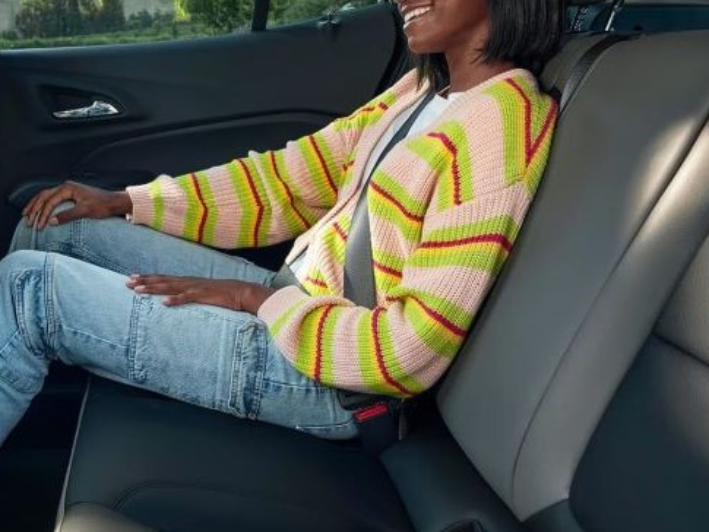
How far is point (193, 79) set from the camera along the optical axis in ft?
8.01

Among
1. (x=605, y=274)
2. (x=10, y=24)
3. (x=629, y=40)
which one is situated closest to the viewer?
(x=605, y=274)

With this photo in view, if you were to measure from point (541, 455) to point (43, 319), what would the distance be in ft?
2.47

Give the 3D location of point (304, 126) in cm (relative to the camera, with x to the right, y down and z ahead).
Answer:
(-13, -37, 248)

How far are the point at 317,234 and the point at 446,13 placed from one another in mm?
446

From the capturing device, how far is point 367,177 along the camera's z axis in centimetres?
168

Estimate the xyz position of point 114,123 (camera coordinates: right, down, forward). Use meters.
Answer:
(-0.63, -0.38, 2.41)

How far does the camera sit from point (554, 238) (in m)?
1.28

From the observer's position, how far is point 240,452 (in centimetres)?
138

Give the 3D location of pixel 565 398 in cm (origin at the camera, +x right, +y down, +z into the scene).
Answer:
(24, 16, 116)

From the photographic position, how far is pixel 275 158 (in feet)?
6.58

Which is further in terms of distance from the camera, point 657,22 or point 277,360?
point 657,22

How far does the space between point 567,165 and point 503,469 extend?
0.42 m

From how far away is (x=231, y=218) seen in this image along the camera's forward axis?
6.41 ft

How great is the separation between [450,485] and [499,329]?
23 centimetres

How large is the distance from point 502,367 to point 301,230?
32.4 inches

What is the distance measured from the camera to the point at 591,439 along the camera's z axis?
3.76 ft

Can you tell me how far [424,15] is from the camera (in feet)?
5.25

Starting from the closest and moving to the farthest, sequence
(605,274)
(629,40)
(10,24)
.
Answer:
(605,274) < (629,40) < (10,24)

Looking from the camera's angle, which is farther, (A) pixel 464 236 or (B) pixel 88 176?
(B) pixel 88 176

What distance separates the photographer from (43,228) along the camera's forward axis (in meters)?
1.85

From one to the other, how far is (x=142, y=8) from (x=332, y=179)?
2.88ft
